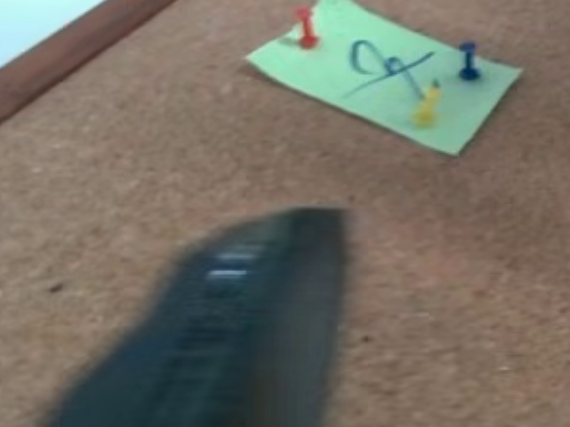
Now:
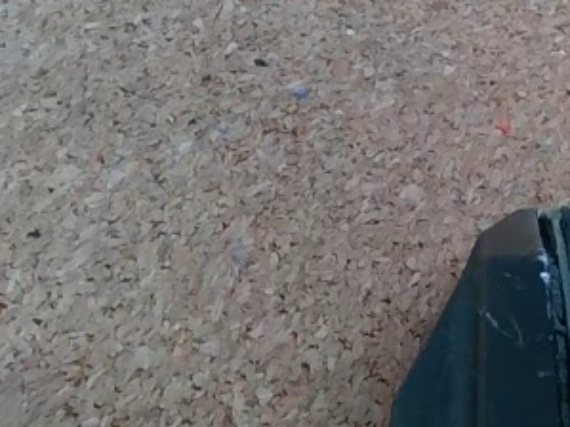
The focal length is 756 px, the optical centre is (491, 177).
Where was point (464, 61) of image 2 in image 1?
[499, 337]
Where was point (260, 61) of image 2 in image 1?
[366, 337]
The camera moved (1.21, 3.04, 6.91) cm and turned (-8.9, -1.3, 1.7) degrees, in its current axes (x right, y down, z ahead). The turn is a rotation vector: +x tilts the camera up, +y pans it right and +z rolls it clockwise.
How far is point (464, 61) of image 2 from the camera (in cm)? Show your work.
Match in image 1: (499, 337)
Lens distortion: small
Without the rotation = (499, 337) rotated by (8.9, 1.3, -1.7) degrees = (519, 217)
Shift in y = 217 - 61 = 156 px
Pixels from centre = 217 - 177 = 40 px
Depth = (focal length · move down - pixels from centre · move ahead) / shift = (756 · 3.04 - 40 · 6.91) / 156 = (2298.24 - 276.4) / 156 = 2021.84 / 156 = 13.0 cm
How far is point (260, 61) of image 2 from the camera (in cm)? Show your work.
Match in image 1: (366, 337)
Lens distortion: small
Without the rotation = (366, 337) rotated by (8.9, 1.3, -1.7) degrees = (389, 220)
Shift in y = 220 - 61 = 159 px
Pixels from centre = 220 - 177 = 43 px
Depth = (focal length · move down - pixels from centre · move ahead) / shift = (756 · 3.04 - 43 · 6.91) / 159 = (2298.24 - 297.13) / 159 = 2001.11 / 159 = 12.6 cm
